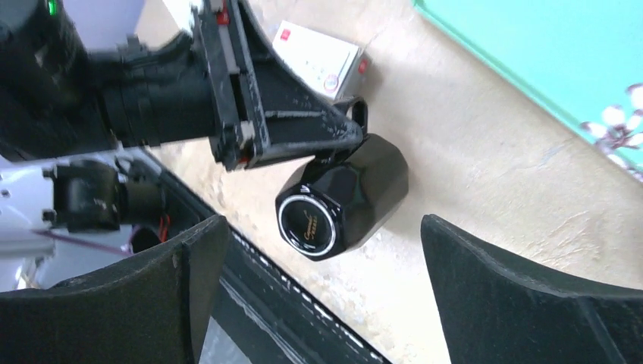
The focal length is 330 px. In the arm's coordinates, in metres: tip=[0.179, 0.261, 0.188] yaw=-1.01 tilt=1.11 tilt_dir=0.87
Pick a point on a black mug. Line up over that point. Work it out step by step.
Black mug: at (344, 191)
Going straight down, the gripper lands at: (427, 224)
Gap right in the image ≈ -0.025 m
Gap up in the image ≈ 0.022 m
Image right, in the arm's axes = (cos(yaw), sin(yaw)) = (cos(-1.01), sin(-1.01)) = (0.532, -0.847)
Image up, in the arm's axes = (-sin(yaw), cos(yaw)) = (0.847, 0.532)
Move = gap right × image right + gap up × image up = -0.025 × (0.532, -0.847) + 0.022 × (0.847, 0.532) = (0.005, 0.033) m
Target = tip + move = (0.179, 0.261) + (0.005, 0.033) = (0.184, 0.294) m
Length of the move = √(0.005² + 0.033²) = 0.033 m
Already lined up (within 0.02 m)? 0.033 ≥ 0.02, so no
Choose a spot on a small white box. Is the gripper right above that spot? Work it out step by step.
Small white box: at (324, 60)
Going straight down, the gripper lands at: (427, 224)
Gap right in the image ≈ -0.086 m
Gap up in the image ≈ 0.165 m
Image right, in the arm's axes = (cos(yaw), sin(yaw)) = (cos(-1.01), sin(-1.01)) = (0.532, -0.847)
Image up, in the arm's axes = (-sin(yaw), cos(yaw)) = (0.847, 0.532)
Move = gap right × image right + gap up × image up = -0.086 × (0.532, -0.847) + 0.165 × (0.847, 0.532) = (0.094, 0.161) m
Target = tip + move = (0.179, 0.261) + (0.094, 0.161) = (0.273, 0.422) m
Length of the move = √(0.094² + 0.161²) = 0.186 m
Lined up (within 0.02 m)? 0.186 ≥ 0.02, so no
